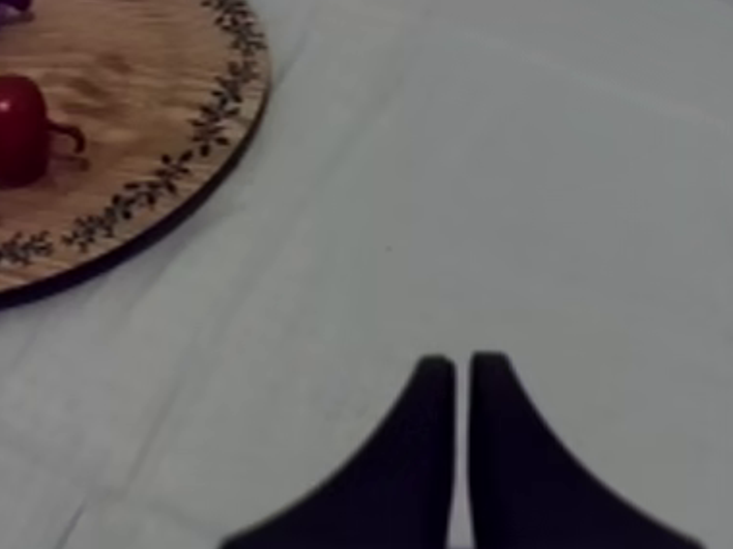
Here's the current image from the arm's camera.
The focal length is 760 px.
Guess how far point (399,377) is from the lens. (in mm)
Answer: About 304 millimetres.
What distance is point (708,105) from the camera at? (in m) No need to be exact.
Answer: About 0.44 metres.
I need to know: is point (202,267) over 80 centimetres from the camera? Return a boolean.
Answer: False
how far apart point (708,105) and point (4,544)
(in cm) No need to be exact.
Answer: About 46 centimetres.
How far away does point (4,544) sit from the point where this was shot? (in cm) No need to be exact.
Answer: About 25 centimetres.
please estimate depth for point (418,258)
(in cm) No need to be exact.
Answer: About 35 centimetres.
